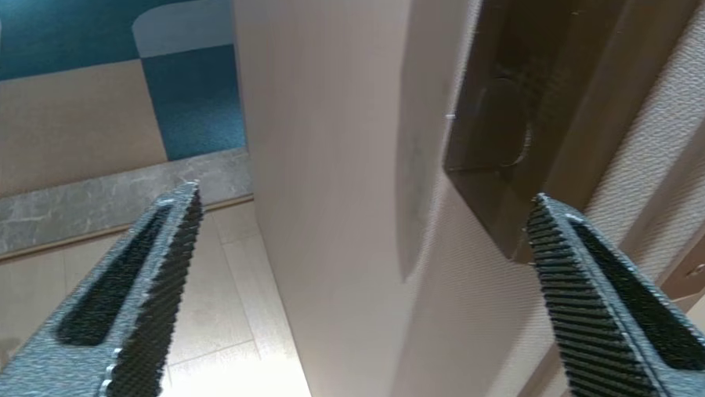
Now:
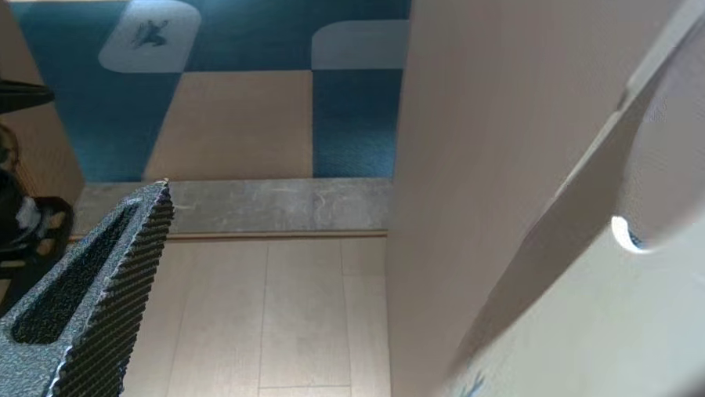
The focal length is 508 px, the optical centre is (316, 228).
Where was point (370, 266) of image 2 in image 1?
[245, 230]
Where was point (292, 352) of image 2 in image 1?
[191, 325]
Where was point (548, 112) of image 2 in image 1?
[357, 17]
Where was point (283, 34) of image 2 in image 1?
[99, 26]
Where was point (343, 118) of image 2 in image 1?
[184, 99]
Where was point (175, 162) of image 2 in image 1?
[15, 174]
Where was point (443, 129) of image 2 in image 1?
[283, 71]
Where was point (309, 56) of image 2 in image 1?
[135, 46]
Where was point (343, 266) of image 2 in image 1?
[220, 236]
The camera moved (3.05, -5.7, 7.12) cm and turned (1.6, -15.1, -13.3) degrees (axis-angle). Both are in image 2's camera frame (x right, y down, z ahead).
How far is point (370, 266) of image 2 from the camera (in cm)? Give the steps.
Match in image 1: (245, 230)
Lens distortion: small
With the camera's turn undone = (245, 230) rotated by (-1.6, 15.1, 13.3) degrees = (378, 243)
Shift in y = 243 - 266 = -23 px
Pixels from centre = 243 - 228 = 15 px
Depth = (focal length * move down - pixels from centre * move ahead) / shift = (508 * (-5.7) - 15 * 7.12) / (-23) = (-2895.6 - 106.8) / (-23) = -3002.4 / (-23) = 130.5 cm
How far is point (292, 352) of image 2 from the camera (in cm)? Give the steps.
Match in image 1: (191, 325)
Lens distortion: small
With the camera's turn undone = (191, 325) rotated by (-1.6, 15.1, 13.3) degrees = (306, 321)
Shift in y = 321 - 352 = -31 px
Pixels from centre = 321 - 228 = 93 px
Depth = (focal length * move down - pixels from centre * move ahead) / shift = (508 * (-5.7) - 93 * 7.12) / (-31) = (-2895.6 - 662.16) / (-31) = -3557.76 / (-31) = 114.8 cm
